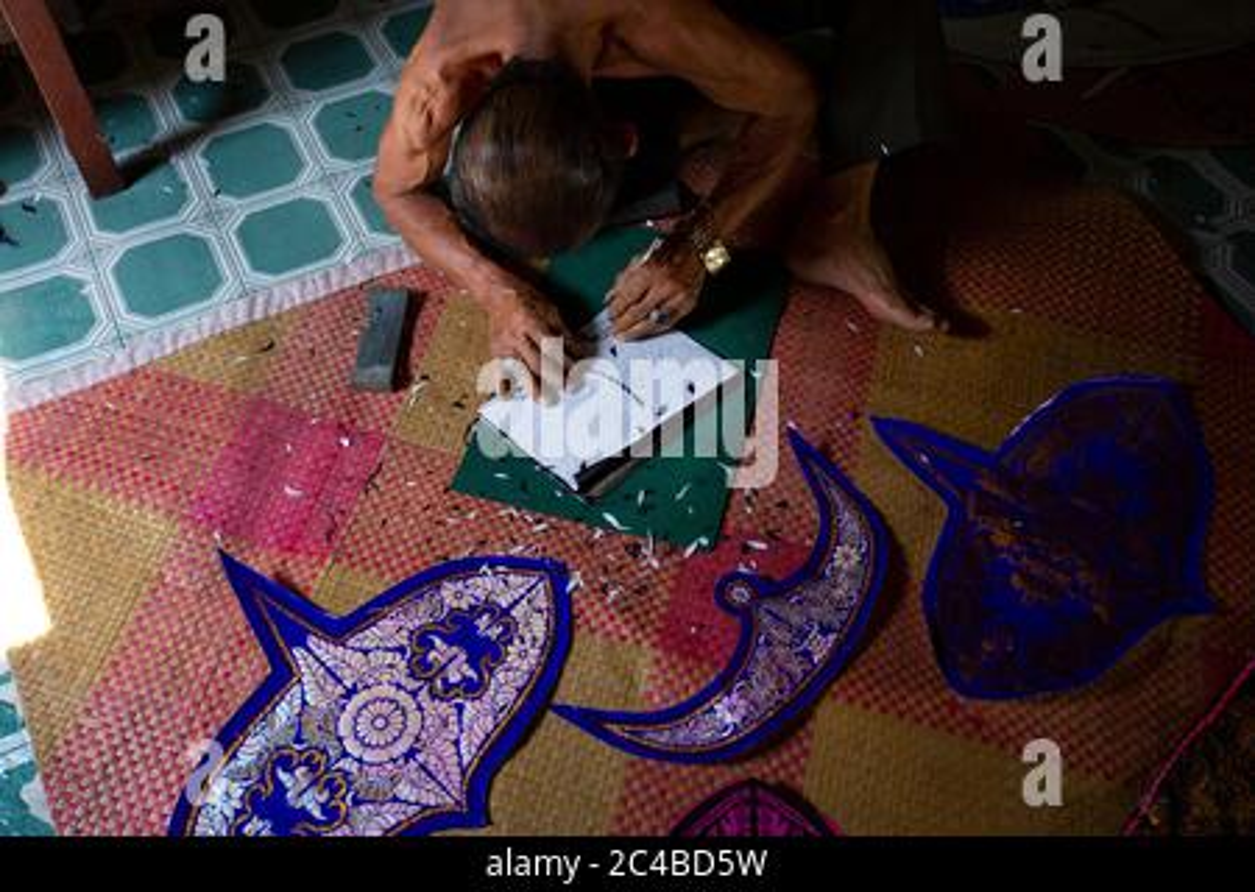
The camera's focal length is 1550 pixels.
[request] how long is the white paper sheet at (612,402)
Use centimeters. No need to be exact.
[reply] 29 cm
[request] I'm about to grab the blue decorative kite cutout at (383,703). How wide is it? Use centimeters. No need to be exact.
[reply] 42 cm
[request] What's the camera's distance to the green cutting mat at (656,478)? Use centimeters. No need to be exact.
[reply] 197 cm
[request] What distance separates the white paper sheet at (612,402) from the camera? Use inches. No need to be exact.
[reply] 77 in
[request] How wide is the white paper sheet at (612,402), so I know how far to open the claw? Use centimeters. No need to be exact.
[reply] 17 cm
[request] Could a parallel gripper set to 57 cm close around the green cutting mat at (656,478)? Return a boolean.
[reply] true
